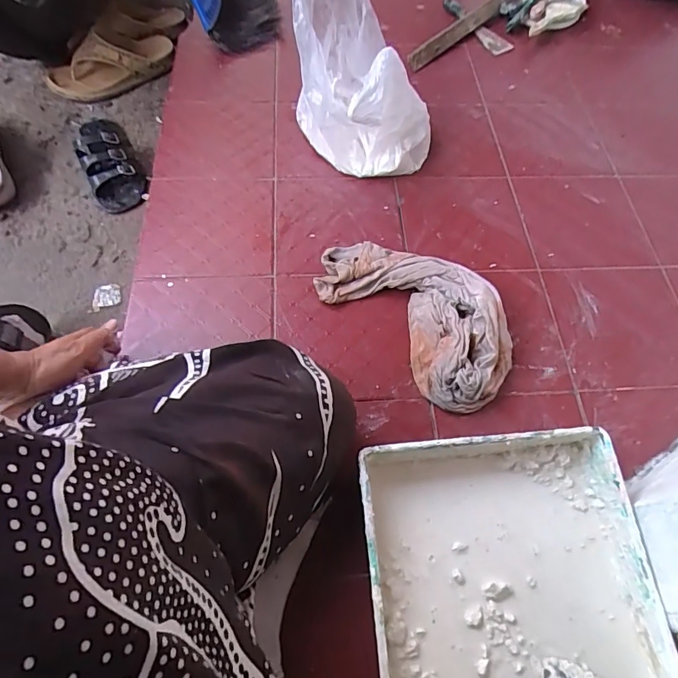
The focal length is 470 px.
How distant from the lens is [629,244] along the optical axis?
0.73 metres

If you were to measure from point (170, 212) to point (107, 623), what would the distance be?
0.63 metres

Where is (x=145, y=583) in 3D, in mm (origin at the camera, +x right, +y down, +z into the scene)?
(-93, 118, 228)

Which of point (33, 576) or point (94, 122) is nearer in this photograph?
point (33, 576)

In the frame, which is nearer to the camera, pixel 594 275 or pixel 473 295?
pixel 473 295

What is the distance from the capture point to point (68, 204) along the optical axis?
770 mm

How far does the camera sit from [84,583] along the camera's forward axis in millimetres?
204

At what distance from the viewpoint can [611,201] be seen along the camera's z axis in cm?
78.4

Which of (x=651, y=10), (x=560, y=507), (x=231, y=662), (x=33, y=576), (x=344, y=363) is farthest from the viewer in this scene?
(x=651, y=10)

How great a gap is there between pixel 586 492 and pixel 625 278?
1.197 ft

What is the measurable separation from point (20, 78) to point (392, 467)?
965 millimetres

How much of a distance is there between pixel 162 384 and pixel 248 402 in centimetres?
8.2

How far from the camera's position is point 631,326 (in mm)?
663

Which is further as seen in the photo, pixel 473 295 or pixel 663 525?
pixel 473 295

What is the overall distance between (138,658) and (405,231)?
2.122 ft

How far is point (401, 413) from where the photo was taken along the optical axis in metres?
0.60

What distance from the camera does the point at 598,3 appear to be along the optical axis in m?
1.06

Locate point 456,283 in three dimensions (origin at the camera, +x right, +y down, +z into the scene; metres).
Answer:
(0.167, -0.079, 0.657)

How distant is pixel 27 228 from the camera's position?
0.74m

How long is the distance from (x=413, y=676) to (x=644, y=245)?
2.277ft

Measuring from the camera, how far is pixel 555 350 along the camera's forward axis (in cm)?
64.6

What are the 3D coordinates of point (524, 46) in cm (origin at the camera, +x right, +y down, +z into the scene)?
(40.5, -63.6, 100.9)

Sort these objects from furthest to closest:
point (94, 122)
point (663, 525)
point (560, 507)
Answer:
point (94, 122), point (560, 507), point (663, 525)
